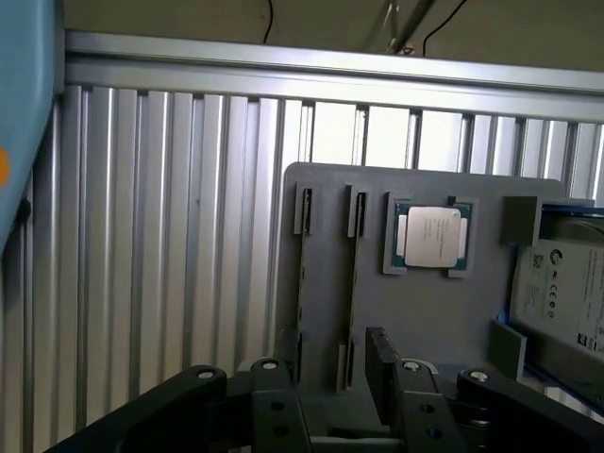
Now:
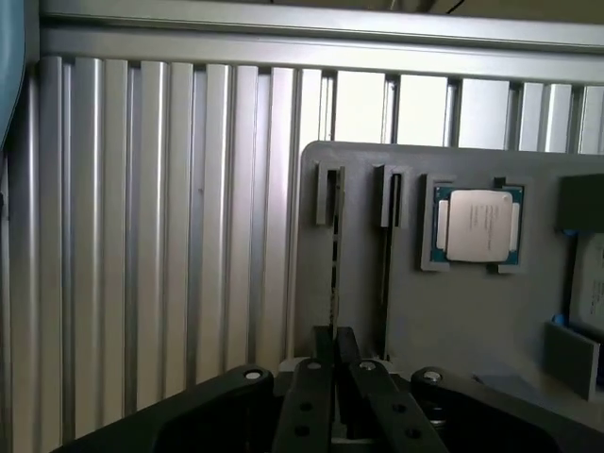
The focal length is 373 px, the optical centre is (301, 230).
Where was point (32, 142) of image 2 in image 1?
[55, 157]
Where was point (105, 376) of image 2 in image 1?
[112, 358]
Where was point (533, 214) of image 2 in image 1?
[481, 227]
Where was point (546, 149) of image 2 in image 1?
[493, 171]
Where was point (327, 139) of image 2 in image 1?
[306, 159]
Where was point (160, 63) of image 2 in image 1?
[165, 93]
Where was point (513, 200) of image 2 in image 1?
[462, 216]
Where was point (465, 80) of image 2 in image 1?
[425, 112]
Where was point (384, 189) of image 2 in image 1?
[351, 205]
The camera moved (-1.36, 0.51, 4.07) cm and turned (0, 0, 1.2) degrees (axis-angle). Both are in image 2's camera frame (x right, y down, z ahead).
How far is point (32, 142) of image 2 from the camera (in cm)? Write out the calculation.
In image 1: (55, 157)
Lens distortion: small
Without the rotation = (55, 157) rotated by (0, 0, -1.2) degrees = (54, 162)
Parallax in x = 54 − 32 = 22 px
Pixels from centre = 54 − 301 = -247 px
Depth = (focal length × move right − pixels from centre × move ahead) ÷ parallax = (373 × (-1.36) − (-247) × 4.07) ÷ 22 = (-507.28 − (-1005.29)) ÷ 22 = 498.01 ÷ 22 = 22.6 cm
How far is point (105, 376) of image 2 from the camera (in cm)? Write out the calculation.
In image 1: (112, 358)
Lens distortion: small
Without the rotation = (112, 358) rotated by (0, 0, -1.2) degrees = (115, 362)
Parallax in y = 362 − 376 = -14 px
Pixels from centre = 362 − 230 = 132 px
Depth = (focal length × move down − pixels from centre × move ahead) ÷ parallax = (373 × 0.51 − 132 × 4.07) ÷ (-14) = (190.23 − 537.24) ÷ (-14) = -347.01 ÷ (-14) = 24.8 cm
